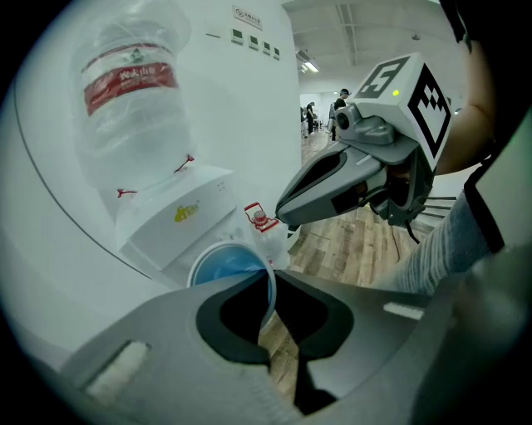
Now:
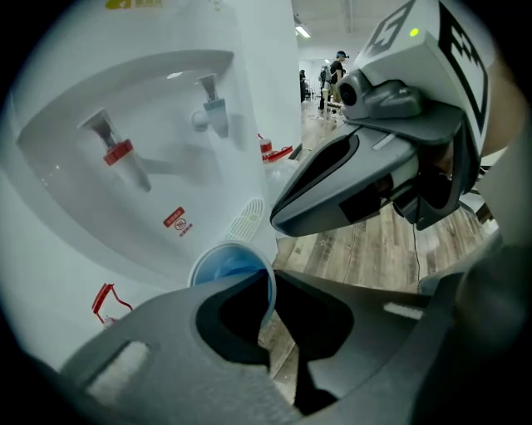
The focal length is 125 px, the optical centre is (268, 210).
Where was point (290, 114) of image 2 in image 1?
[290, 167]
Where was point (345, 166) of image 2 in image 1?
on the gripper
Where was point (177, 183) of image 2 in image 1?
hidden
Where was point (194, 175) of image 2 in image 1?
hidden
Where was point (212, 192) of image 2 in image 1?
hidden
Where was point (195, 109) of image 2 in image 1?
[220, 233]
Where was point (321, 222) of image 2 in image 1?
on the gripper
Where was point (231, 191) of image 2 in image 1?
hidden
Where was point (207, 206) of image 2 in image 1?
hidden
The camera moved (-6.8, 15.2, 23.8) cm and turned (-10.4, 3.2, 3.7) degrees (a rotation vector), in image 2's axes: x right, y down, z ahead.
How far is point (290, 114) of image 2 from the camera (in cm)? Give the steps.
In image 1: (290, 167)
Lens distortion: too large to triangulate
Depth: about 89.1 cm
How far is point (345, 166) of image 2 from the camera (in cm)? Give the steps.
In image 1: it moves with the camera, so can't triangulate
Depth: about 6.3 cm
